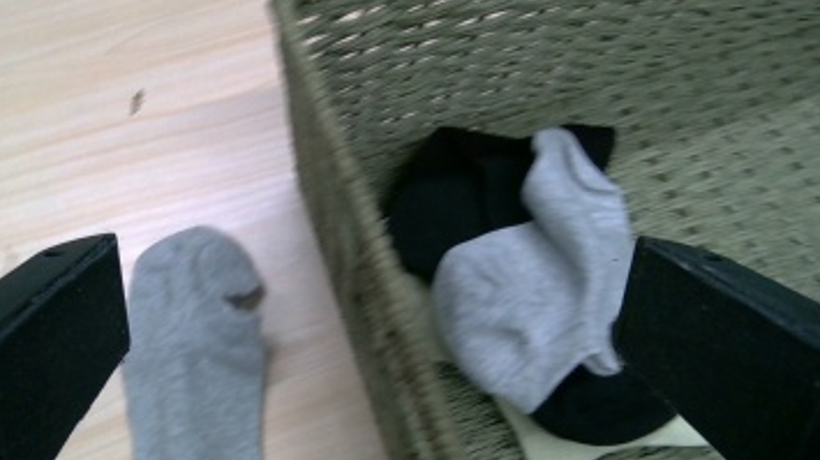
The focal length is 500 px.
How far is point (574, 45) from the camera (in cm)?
23.6
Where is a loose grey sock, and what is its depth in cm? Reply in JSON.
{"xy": [197, 380], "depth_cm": 21.9}
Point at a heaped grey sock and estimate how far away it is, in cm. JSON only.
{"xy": [527, 299], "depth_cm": 20.2}
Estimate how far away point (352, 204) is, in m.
0.139
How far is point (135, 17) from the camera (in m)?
0.302
